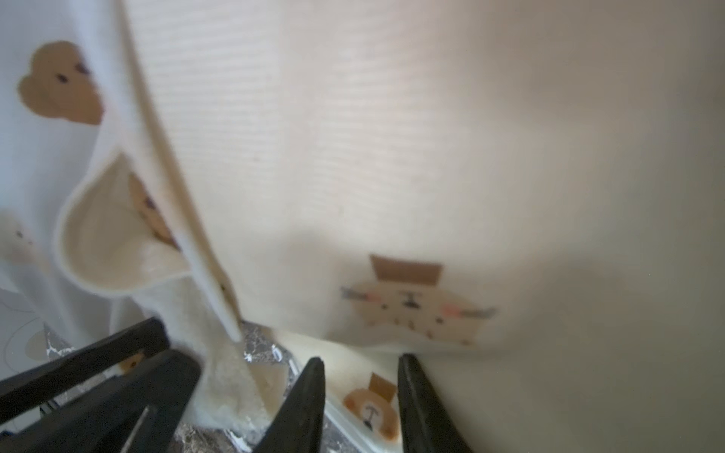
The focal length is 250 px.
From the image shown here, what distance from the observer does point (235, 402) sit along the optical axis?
0.119 m

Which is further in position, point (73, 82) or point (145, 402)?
point (73, 82)

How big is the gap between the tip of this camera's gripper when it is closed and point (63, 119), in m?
0.169

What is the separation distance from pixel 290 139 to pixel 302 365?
0.376ft

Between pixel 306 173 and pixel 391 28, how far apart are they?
3.2 cm

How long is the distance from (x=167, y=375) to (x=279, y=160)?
0.091 metres

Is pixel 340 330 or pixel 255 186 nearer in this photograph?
pixel 255 186

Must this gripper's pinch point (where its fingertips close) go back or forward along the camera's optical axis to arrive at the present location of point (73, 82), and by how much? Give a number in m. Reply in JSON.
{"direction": "forward", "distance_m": 0.020}

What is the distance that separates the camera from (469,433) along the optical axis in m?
0.084

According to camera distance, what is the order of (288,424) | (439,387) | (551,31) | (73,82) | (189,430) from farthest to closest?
(189,430) > (73,82) > (439,387) > (288,424) > (551,31)

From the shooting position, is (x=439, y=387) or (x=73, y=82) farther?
(x=73, y=82)

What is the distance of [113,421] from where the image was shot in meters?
0.081

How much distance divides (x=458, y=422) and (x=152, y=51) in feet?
0.422

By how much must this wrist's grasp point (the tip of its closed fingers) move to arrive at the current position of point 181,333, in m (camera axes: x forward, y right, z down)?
(0.014, -0.078, -0.007)

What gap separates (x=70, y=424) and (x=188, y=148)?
8.1 cm

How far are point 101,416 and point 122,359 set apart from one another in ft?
0.111

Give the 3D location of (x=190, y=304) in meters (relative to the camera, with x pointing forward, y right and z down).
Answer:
(0.109, -0.073, 0.032)

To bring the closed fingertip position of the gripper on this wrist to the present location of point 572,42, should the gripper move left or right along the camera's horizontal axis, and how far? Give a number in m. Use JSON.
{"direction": "right", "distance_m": 0.036}

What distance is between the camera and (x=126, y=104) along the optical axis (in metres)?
0.064

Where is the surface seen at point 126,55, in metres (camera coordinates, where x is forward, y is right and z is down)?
(0.059, -0.055, -0.037)

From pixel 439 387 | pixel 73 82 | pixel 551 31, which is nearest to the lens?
pixel 551 31

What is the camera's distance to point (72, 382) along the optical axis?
0.096m

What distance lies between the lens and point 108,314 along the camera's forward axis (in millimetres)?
143

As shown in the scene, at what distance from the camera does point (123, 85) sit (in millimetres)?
62

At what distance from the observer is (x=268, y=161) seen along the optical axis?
6.2 cm

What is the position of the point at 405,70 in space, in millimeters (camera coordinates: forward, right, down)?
(47, 8, -27)

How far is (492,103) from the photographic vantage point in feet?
0.155
